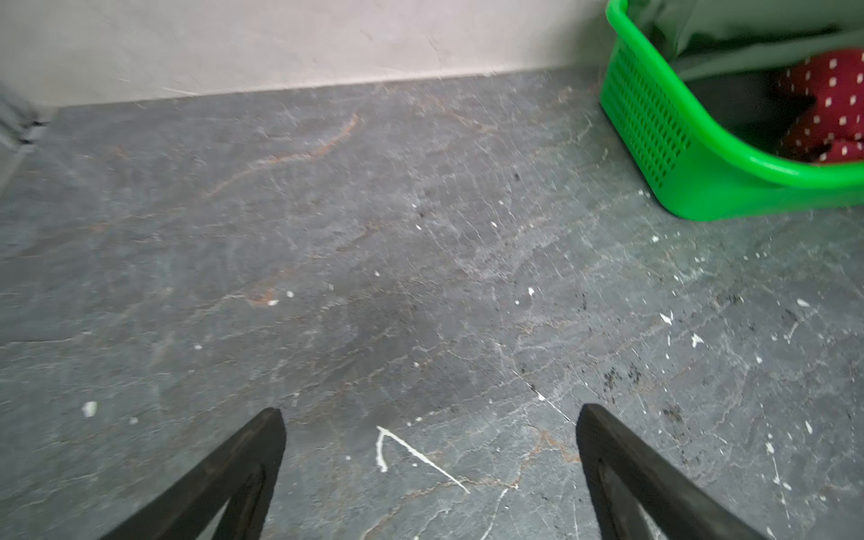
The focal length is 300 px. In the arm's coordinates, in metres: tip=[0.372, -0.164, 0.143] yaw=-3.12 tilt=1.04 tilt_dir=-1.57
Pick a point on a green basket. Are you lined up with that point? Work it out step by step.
Green basket: pixel (712, 178)
Spot straight below the gripper: (426, 448)
Error right in the image ≈ 0.229 m
Error up in the image ≈ 0.172 m
Image right, in the arm's axes = (cos(yaw), sin(yaw)) = (cos(-3.12), sin(-3.12)) = (-1.000, -0.022)
Image up, in the arm's axes = (-sin(yaw), cos(yaw)) = (0.022, -1.000)
Move = error right × image right + error up × image up = 0.229 × (-1.000, -0.022) + 0.172 × (0.022, -1.000) = (-0.225, -0.177) m
New position = tip + move = (0.372, -0.164) + (-0.225, -0.177) = (0.147, -0.341) m
Distance to move = √((-0.225)² + (-0.177)²) = 0.286 m
Lined up (within 0.02 m)? 0.286 ≥ 0.02, so no
